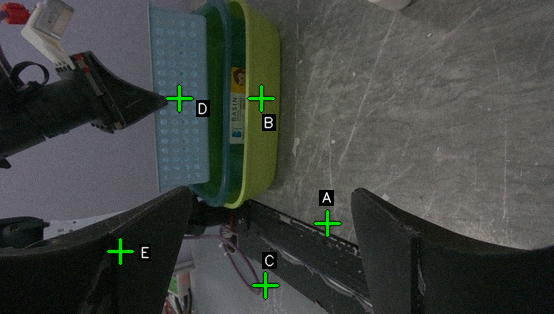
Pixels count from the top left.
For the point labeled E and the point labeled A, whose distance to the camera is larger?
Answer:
Looking at the point labeled E and the point labeled A, the one further back is the point labeled A.
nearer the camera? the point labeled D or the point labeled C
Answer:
The point labeled D and the point labeled C differ in depth, and the closer of them is the point labeled D.
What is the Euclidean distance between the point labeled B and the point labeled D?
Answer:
A string stretched from the point labeled B to the point labeled D would measure 12.6 centimetres.
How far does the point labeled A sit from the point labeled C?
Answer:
A straight line from the point labeled C to the point labeled A would be 23.0 centimetres long.
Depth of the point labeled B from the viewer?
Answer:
From where the picture was taken, the point labeled B is about 45.1 centimetres away.
